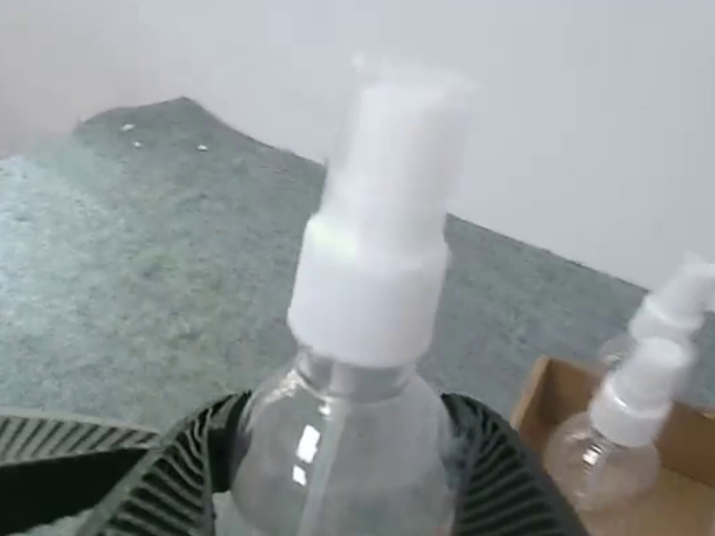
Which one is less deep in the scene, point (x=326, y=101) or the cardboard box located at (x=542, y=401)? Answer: The cardboard box located at (x=542, y=401).
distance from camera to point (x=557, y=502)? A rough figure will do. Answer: 9 cm.
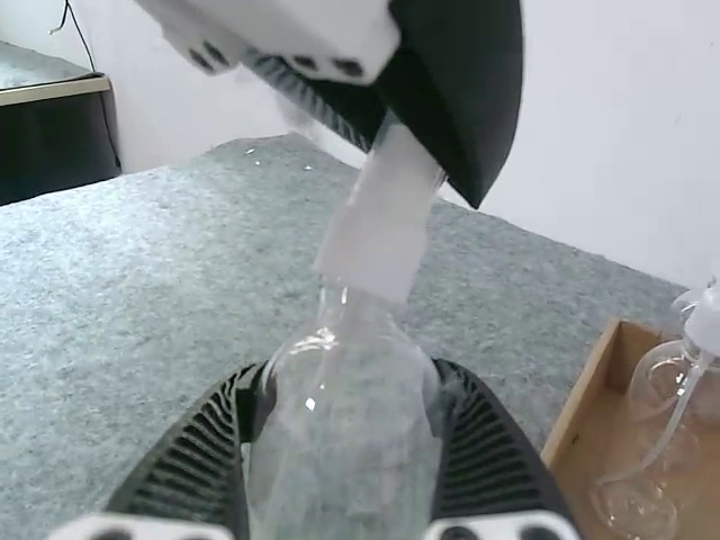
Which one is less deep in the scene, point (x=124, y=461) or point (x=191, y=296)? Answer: Point (x=124, y=461).
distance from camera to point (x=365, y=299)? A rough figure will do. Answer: 11 cm.
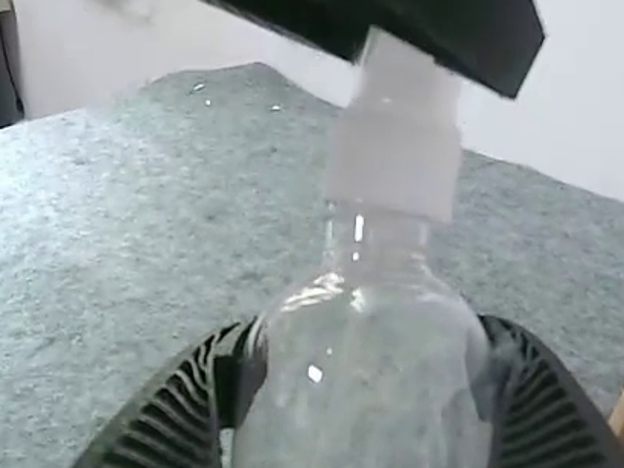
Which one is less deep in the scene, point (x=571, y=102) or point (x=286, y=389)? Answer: Point (x=286, y=389).
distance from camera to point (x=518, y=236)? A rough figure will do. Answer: 43 cm.
